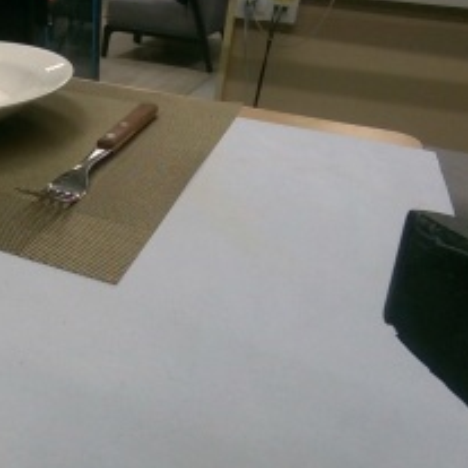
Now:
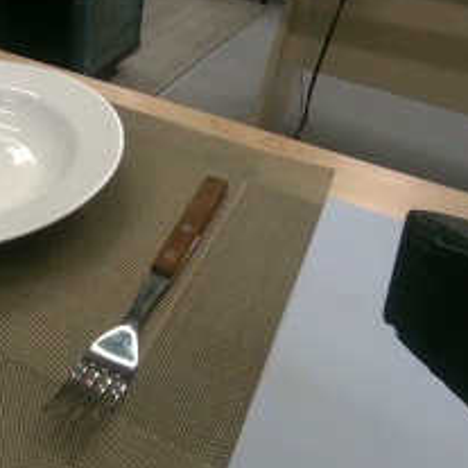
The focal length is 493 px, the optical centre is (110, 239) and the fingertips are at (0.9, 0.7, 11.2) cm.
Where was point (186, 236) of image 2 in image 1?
[124, 128]
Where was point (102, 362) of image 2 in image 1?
[61, 187]
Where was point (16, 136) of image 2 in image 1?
out of view
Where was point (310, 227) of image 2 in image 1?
[222, 130]
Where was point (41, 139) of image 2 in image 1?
[12, 84]
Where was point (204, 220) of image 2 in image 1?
[139, 124]
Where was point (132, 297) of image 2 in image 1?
[83, 157]
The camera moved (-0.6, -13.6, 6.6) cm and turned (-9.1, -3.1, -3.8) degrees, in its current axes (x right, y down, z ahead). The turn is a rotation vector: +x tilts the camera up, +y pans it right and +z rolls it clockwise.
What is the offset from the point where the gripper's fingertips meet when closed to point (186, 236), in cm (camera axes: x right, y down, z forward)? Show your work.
In image 1: (124, 128)
Lens distortion: small
Corrected for the turn = (124, 128) rotated by (9.1, 3.1, 3.8) degrees = (163, 44)
Shift in y = 44 - 236 = -192 px
Pixels from centre = 44 - 239 = -195 px
Depth = (focal length * move down - pixels from centre * move ahead) / shift = (493 * (-13.6) - (-195) * 6.6) / (-192) = (-6704.8 - (-1287)) / (-192) = -5417.8 / (-192) = 28.2 cm
Right of the camera = (x - centre x) * depth / focal length = (186 - 110) * 28.2 / 493 = 4.3 cm
Down from the camera = (y - centre y) * depth / focal length = (236 - 239) * 28.2 / 493 = -0.2 cm
Offset = (right, down, depth) - fingertips = (4.3, -0.2, 28.2) - (0.9, 0.7, 11.2) = (3.4, -0.9, 17.0) cm
Between the fingers? no
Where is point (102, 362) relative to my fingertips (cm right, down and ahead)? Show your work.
In image 1: (61, 187)
Lens distortion: small
Corrected for the turn = (61, 187) rotated by (9.1, 3.1, 3.8) degrees = (93, 104)
Shift in y = 104 - 362 = -258 px
Pixels from centre = 104 - 239 = -135 px
Depth = (focal length * move down - pixels from centre * move ahead) / shift = (493 * (-13.6) - (-135) * 6.6) / (-258) = (-6704.8 - (-891)) / (-258) = -5813.8 / (-258) = 22.5 cm
Right of the camera = (x - centre x) * depth / focal length = (102 - 110) * 22.5 / 493 = -0.4 cm
Down from the camera = (y - centre y) * depth / focal length = (362 - 239) * 22.5 / 493 = 5.6 cm
Offset = (right, down, depth) - fingertips = (-0.4, 5.6, 22.5) - (0.9, 0.7, 11.2) = (-1.3, 4.9, 11.3) cm
Between the fingers? no
